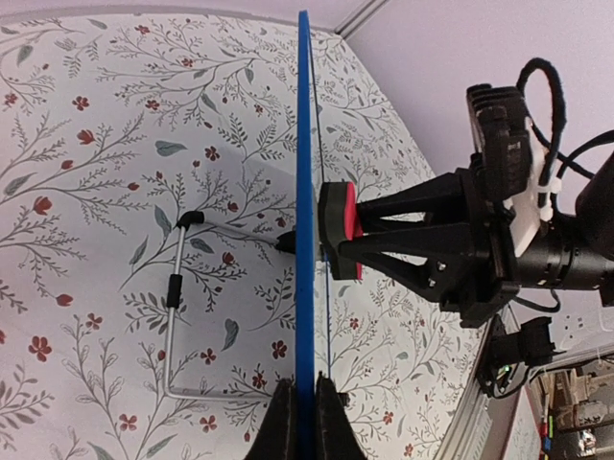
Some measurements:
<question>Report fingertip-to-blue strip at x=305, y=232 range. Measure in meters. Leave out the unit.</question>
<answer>0.052</answer>
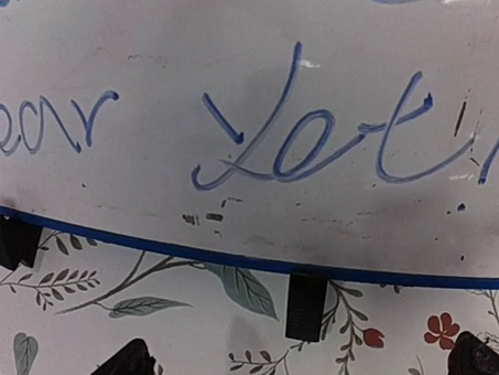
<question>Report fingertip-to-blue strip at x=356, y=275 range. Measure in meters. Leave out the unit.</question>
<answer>0.048</answer>
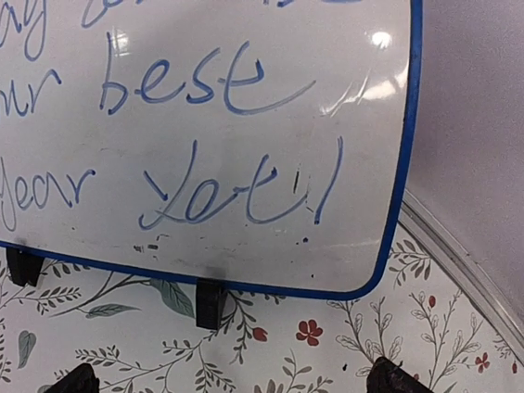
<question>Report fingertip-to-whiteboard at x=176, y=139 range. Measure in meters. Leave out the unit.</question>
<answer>0.111</answer>
